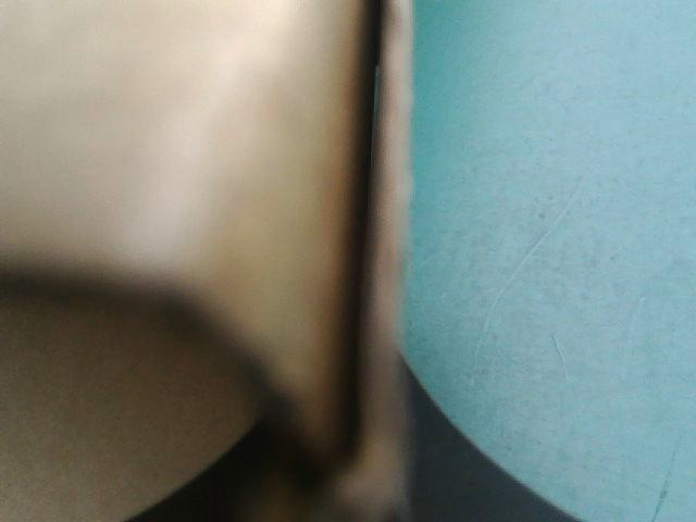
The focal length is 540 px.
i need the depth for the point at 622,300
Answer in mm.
About 201 mm.
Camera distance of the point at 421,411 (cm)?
About 8.8 cm.
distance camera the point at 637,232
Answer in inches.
About 8.3 in.
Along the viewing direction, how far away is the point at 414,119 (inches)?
About 10.2 in.
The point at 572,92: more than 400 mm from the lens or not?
No.
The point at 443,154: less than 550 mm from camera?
Yes.
